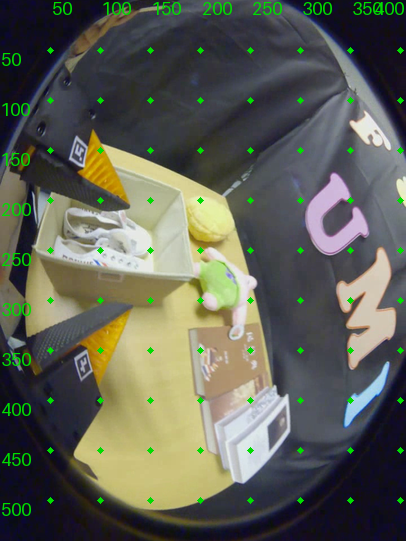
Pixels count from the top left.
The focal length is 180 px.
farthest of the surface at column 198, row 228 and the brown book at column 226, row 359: The surface at column 198, row 228.
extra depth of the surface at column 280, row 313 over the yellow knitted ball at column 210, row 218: 7 in.
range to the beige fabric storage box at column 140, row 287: 10 in.
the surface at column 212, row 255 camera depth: 21 in.
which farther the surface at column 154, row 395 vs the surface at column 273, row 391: The surface at column 273, row 391.
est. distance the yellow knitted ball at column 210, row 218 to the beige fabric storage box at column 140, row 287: 14 in.
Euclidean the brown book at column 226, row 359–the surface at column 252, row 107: 37 in.
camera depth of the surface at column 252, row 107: 21 in.
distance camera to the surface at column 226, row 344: 18 in.
